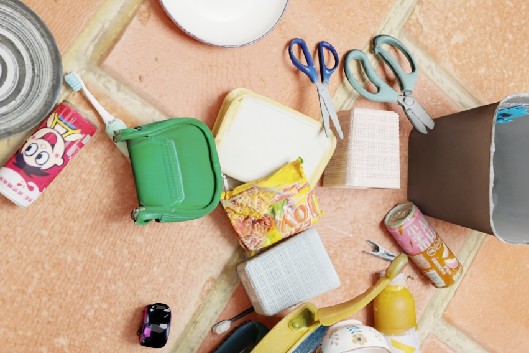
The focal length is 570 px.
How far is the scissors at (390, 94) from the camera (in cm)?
85.4
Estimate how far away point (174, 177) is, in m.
0.679
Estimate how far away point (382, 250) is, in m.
0.886
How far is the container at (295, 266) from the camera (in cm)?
79.6
